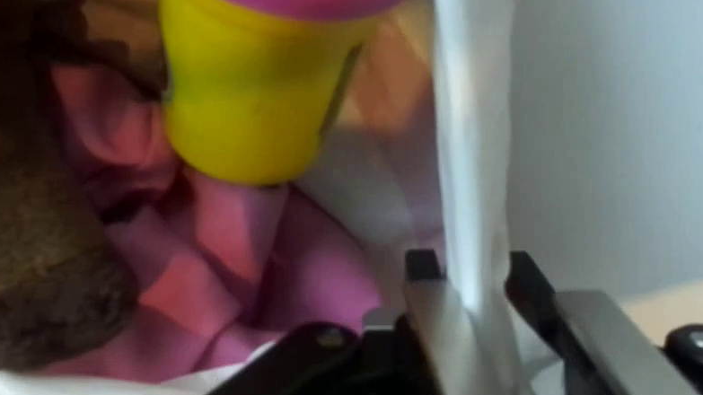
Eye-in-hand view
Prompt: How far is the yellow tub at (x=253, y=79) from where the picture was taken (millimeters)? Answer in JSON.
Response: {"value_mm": 120}

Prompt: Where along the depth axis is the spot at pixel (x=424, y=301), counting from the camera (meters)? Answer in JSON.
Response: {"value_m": 0.13}

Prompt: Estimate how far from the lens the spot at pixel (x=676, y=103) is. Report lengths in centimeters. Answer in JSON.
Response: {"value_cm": 15}

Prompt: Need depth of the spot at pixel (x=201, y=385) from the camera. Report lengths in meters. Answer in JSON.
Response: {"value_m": 0.15}

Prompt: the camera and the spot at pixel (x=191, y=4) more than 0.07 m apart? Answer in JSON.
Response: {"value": true}

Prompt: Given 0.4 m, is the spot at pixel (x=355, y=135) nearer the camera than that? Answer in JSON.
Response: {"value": true}

